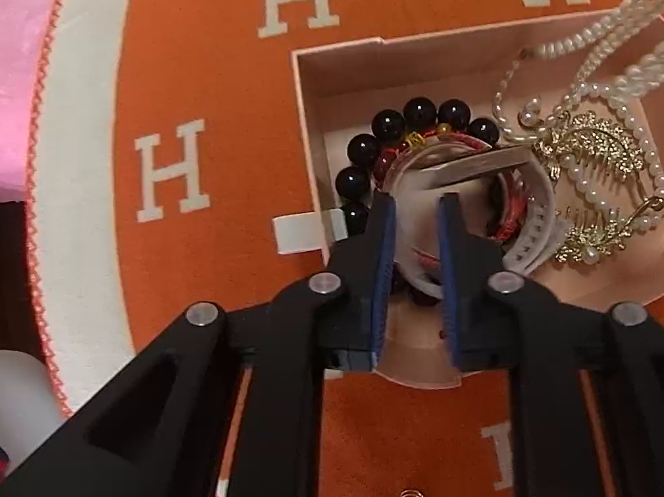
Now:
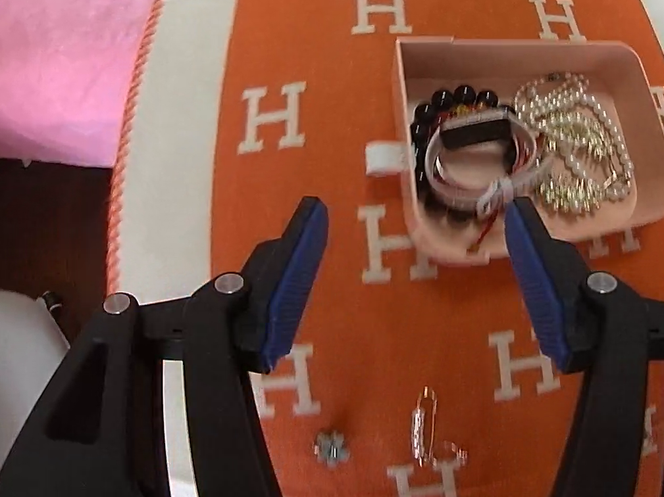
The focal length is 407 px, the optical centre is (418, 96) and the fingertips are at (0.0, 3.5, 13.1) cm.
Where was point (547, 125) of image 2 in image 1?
[549, 141]
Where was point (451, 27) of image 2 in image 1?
[396, 7]
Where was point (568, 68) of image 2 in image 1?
[568, 44]
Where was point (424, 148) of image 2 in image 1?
[364, 205]
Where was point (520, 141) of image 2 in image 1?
[507, 174]
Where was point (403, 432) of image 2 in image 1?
out of view
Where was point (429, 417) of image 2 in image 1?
out of view
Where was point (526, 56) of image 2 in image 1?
[507, 36]
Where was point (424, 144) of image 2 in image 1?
[365, 199]
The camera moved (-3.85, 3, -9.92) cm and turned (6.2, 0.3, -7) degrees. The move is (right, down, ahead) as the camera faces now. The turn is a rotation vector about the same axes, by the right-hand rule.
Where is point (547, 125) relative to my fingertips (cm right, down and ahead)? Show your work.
Match in image 1: (549, 141)
Lens distortion: small
With the camera's turn undone = (549, 141) rotated by (-6.2, -0.3, 7) degrees = (540, 202)
Shift in y = 202 - 125 = 77 px
Pixels from centre = 202 - 96 = 106 px
Depth = (focal length · move down - pixels from centre · move ahead) / shift = (407 · 3 - 106 · (-9.92)) / 77 = (1221 - (-1051.52)) / 77 = 2272.52 / 77 = 29.5 cm
Right of the camera ≈ 9.7 cm
Down from the camera ≈ 2.2 cm
From the fingertips = (right, down, depth) - fingertips = (9.7, 2.2, 29.5) - (0.0, 3.5, 13.1) = (9.7, -1.3, 16.4) cm
Is that point where the fingertips would close? no
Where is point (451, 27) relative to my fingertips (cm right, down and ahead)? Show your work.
Match in image 1: (396, 7)
Lens distortion: small
With the camera's turn undone = (396, 7) rotated by (-6.2, -0.3, 7) degrees = (402, 50)
Shift in x = 402 - 451 = -49 px
Pixels from centre = 402 - 418 = -16 px
Depth = (focal length · move right - pixels from centre · move ahead) / shift = (407 · (-3.85) - (-16) · (-9.92)) / (-49) = (-1566.95 - 158.72) / (-49) = -1725.67 / (-49) = 35.2 cm
Right of the camera = (x - centre x) · depth / focal length = (451 - 418) · 35.2 / 407 = 2.9 cm
Down from the camera = (y - centre y) · depth / focal length = (27 - 96) · 35.2 / 407 = -6.0 cm
From the fingertips = (right, down, depth) - fingertips = (2.9, -6.0, 35.2) - (0.0, 3.5, 13.1) = (2.9, -9.5, 22.1) cm
Is that point where the fingertips would close? no
